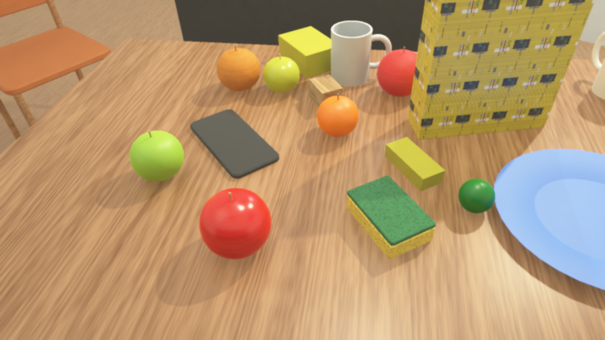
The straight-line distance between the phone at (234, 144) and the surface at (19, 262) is 31 centimetres.
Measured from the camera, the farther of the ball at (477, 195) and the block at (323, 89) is the block.
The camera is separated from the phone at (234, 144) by 66 centimetres.
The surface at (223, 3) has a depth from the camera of 120 centimetres.
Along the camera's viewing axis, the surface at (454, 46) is 57 centimetres out.
